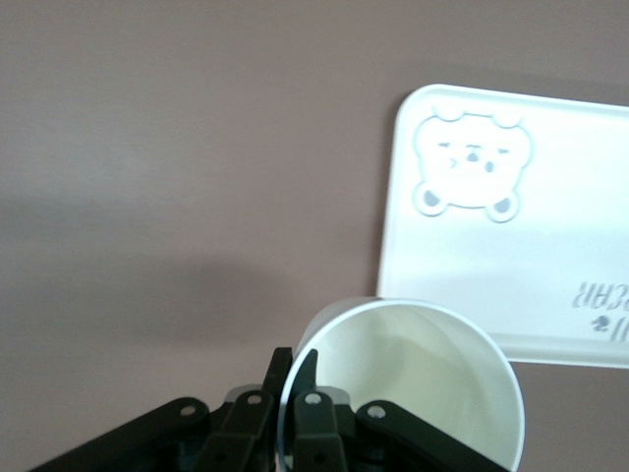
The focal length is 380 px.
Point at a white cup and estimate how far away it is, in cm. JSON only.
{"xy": [409, 353], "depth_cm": 19.5}
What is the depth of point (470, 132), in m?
0.311
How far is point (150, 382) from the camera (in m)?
0.316
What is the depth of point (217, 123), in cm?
30.0
